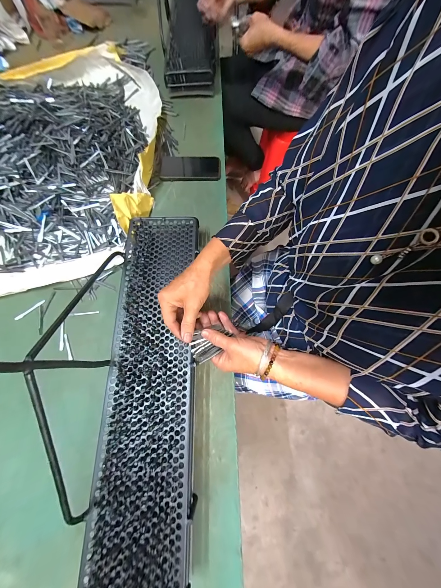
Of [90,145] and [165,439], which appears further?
[90,145]

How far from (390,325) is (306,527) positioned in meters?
1.09

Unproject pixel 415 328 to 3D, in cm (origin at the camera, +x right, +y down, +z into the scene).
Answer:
(18.0, 3.2, 19.1)

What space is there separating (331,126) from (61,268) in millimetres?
568

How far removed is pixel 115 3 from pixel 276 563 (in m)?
2.32

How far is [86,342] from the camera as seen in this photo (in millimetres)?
455

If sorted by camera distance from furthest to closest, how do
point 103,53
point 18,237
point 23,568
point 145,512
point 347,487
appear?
point 347,487 → point 103,53 → point 18,237 → point 23,568 → point 145,512

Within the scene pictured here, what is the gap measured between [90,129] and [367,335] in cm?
78.6

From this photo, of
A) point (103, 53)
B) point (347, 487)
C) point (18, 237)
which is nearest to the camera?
point (18, 237)

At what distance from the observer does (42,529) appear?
0.35 m

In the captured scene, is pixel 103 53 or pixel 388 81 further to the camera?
pixel 103 53

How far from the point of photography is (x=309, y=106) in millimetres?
709

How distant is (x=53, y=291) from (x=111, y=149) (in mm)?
402

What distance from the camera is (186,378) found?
0.35 m

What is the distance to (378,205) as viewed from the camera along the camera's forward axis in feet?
0.69

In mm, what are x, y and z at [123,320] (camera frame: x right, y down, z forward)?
(-178, 48, 378)

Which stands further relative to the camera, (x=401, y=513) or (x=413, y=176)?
(x=401, y=513)

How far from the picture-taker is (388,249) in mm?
212

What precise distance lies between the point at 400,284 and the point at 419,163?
10.4 centimetres

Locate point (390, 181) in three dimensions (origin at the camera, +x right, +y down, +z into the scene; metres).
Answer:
(0.163, -0.108, 0.198)

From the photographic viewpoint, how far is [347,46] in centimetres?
51.8

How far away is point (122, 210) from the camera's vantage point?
455 mm

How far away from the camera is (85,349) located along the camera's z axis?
1.471 ft
